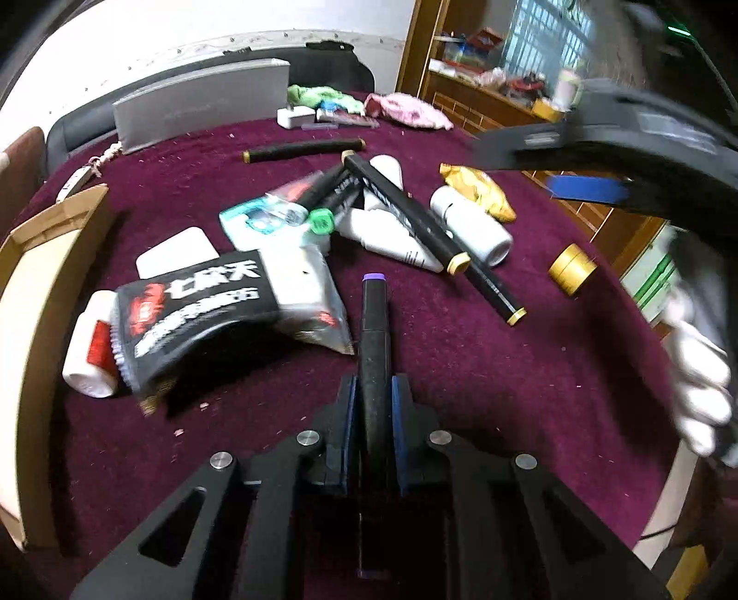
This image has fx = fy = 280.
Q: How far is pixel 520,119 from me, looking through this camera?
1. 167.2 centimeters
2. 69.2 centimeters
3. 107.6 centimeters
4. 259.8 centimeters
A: 2
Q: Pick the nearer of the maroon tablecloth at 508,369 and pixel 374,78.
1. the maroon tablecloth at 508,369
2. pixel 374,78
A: 1
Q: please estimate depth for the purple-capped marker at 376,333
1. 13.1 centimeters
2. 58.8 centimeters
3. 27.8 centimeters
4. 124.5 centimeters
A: 1
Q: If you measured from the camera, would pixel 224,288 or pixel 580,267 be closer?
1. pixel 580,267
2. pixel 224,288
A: 2
